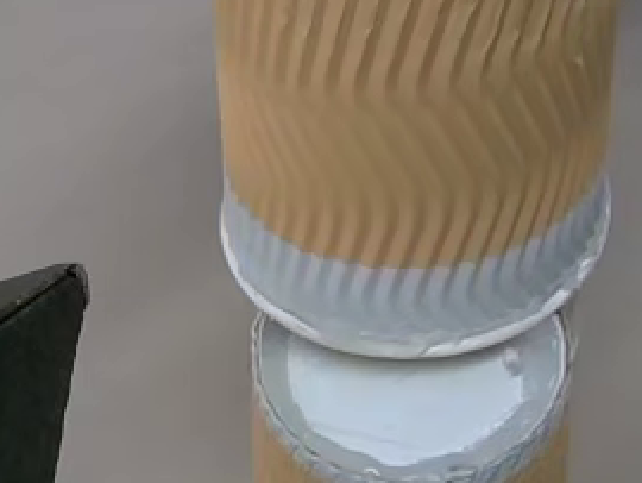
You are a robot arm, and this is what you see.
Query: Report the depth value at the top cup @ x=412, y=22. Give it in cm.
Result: roughly 10.7 cm
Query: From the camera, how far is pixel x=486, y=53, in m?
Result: roughly 0.109 m
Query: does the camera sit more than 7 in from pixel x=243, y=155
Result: no
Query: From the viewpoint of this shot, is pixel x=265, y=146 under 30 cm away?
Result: yes
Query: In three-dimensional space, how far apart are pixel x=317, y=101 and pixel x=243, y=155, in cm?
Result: roughly 1.9 cm
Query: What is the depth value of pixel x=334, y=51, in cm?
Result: roughly 10.9 cm
